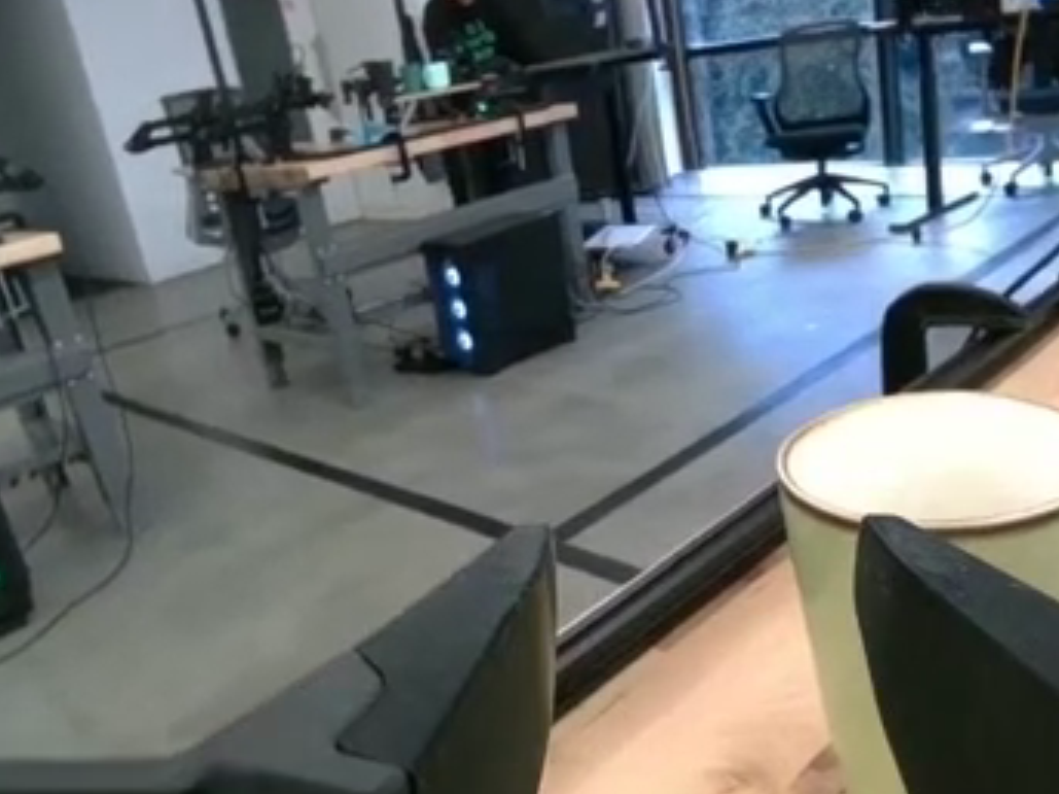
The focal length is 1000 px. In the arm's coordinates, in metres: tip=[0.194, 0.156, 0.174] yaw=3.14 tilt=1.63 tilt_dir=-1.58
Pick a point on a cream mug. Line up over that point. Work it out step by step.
Cream mug: at (828, 616)
Where the gripper would land: below the image
Offset right in the image ≈ 0.040 m
Offset up in the image ≈ 0.161 m
Image right, in the arm's axes = (cos(yaw), sin(yaw)) = (cos(3.14), sin(3.14)) = (-1.000, 0.002)
Image up, in the arm's axes = (-sin(yaw), cos(yaw)) = (-0.002, -1.000)
Move = offset right × image right + offset up × image up = 0.040 × (-1.000, 0.002) + 0.161 × (-0.002, -1.000) = (-0.040, -0.161) m
Target = tip + move = (0.194, 0.156) + (-0.040, -0.161) = (0.154, -0.005) m
Distance to move = √((-0.040)² + (-0.161)²) = 0.166 m
Lined up before the move (within 0.02 m)? 0.166 ≥ 0.02, so no
